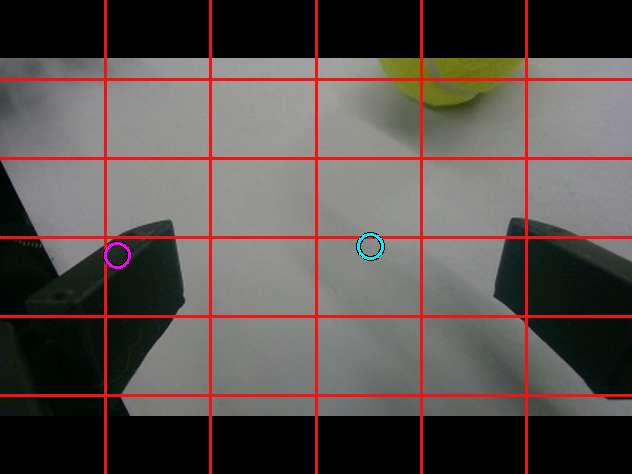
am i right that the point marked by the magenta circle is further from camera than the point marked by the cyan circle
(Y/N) N.
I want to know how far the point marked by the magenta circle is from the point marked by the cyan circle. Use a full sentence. distance from the point marked by the magenta circle to the point marked by the cyan circle is roughly 3.7 in
